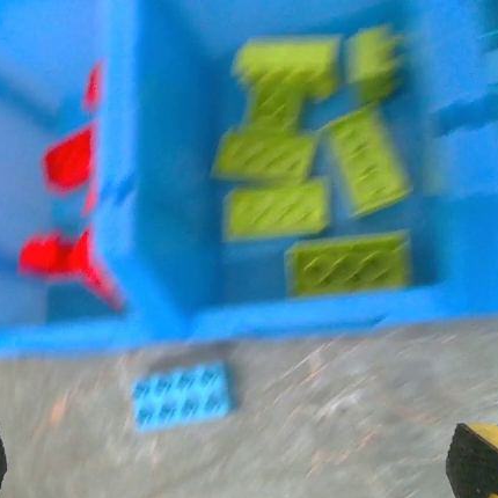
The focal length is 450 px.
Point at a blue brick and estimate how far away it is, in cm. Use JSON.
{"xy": [191, 394], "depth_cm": 28.0}
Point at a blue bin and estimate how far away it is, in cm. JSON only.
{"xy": [12, 60], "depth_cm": 32.9}
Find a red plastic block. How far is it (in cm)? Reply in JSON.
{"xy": [68, 162], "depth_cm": 35.2}
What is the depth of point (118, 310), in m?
0.33
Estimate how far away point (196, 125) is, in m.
0.29
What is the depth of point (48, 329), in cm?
28.6
